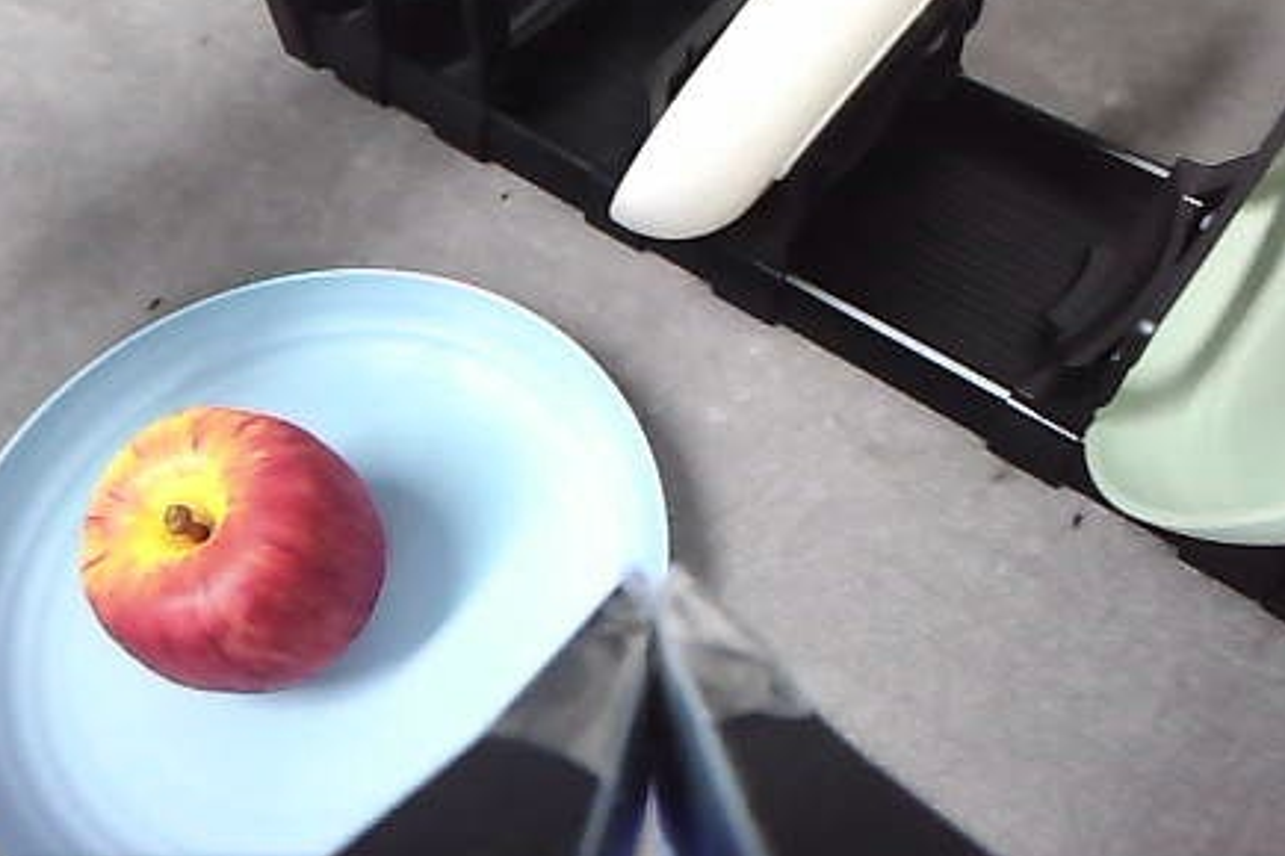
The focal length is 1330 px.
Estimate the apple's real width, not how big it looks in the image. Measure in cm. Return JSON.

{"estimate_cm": 7.5}

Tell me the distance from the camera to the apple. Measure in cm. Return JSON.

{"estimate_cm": 31.9}

